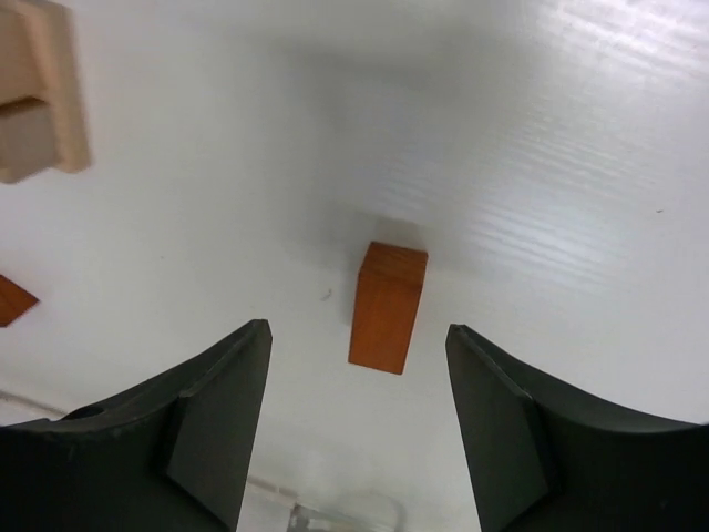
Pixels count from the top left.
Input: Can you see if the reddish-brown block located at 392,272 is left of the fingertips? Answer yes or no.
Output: no
